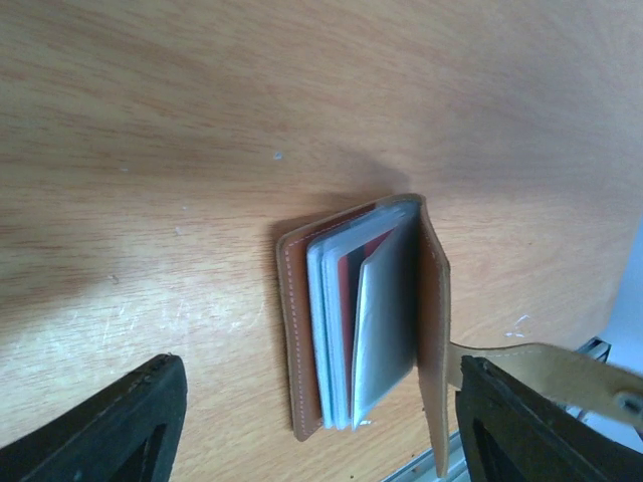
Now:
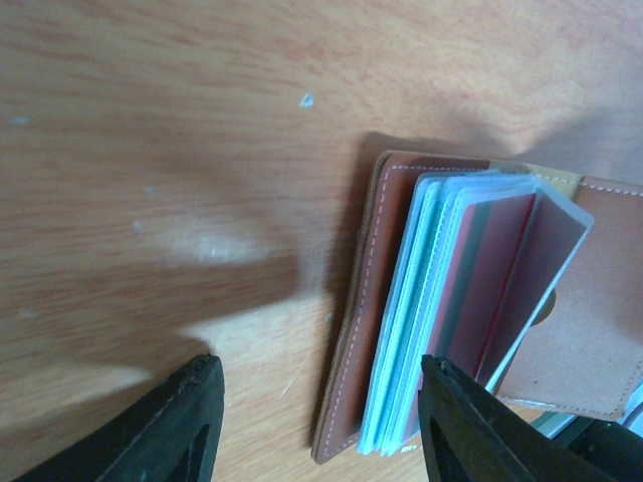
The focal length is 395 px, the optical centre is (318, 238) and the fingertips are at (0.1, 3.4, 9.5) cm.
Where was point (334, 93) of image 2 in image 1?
[294, 151]
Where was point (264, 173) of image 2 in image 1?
[251, 199]
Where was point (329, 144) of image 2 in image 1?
[291, 182]
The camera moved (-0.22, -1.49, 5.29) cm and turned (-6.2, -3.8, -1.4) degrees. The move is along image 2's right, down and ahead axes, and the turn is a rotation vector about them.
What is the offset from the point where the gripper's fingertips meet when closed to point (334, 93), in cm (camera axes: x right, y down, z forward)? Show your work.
In image 1: (294, 151)
Lens distortion: small
With the camera's turn undone = (294, 151) rotated by (6.2, 3.8, 1.4) degrees = (323, 105)
Shift in y = 105 - 93 = 12 px
Pixels from centre = 105 - 238 = -133 px
Depth = (focal length * move down - pixels from centre * move ahead) / shift = (395 * (-1.49) - (-133) * 5.29) / 12 = (-588.55 - (-703.57)) / 12 = 115.02 / 12 = 9.6 cm
Right of the camera = (x - centre x) * depth / focal length = (334 - 318) * 9.6 / 395 = 0.4 cm
Down from the camera = (y - centre y) * depth / focal length = (93 - 238) * 9.6 / 395 = -3.5 cm
From the fingertips = (right, down, depth) - fingertips = (0.4, -3.5, 9.6) - (0.1, 3.4, 9.5) = (0.3, -6.9, 0.1) cm
Would closing now pinch that exact spot? no
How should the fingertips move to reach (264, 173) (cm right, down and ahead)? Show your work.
In image 1: (251, 199)
Lens distortion: small, but there's too little parallax to triangulate reliably
Estimated depth ≈ 8.7 cm
Right of the camera = (x - centre x) * depth / focal length = (264 - 318) * 8.7 / 395 = -1.2 cm
Down from the camera = (y - centre y) * depth / focal length = (173 - 238) * 8.7 / 395 = -1.4 cm
From the fingertips = (right, down, depth) - fingertips = (-1.2, -1.4, 8.7) - (0.1, 3.4, 9.5) = (-1.3, -4.8, -0.8) cm
Would closing now pinch that exact spot? no
